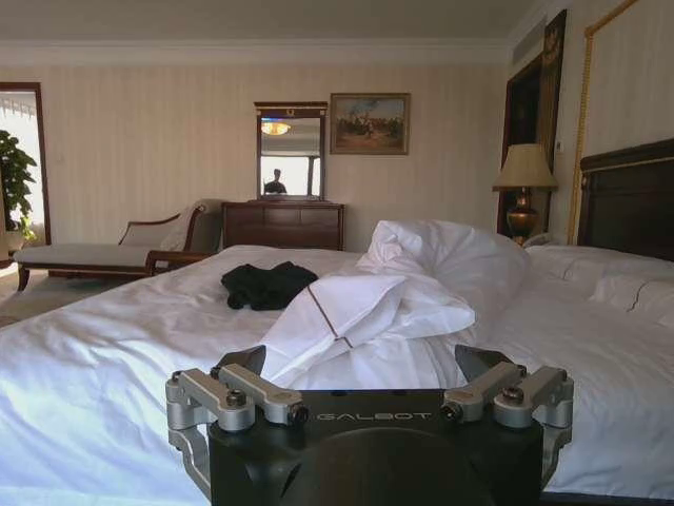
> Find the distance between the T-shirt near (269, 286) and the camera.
118cm
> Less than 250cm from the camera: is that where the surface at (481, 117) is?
No
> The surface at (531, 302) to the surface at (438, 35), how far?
334cm
